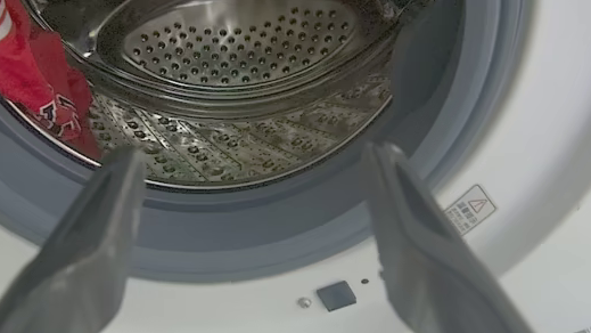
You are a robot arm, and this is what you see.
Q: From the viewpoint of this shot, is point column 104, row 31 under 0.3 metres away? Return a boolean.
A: false
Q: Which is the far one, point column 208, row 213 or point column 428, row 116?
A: point column 208, row 213
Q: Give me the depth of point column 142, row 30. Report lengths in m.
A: about 0.681 metres
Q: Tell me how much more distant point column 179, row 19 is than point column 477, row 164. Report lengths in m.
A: about 0.331 metres
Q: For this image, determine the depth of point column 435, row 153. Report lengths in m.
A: about 0.336 metres
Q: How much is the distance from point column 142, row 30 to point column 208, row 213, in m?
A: about 0.360 metres
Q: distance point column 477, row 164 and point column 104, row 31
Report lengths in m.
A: about 0.507 metres
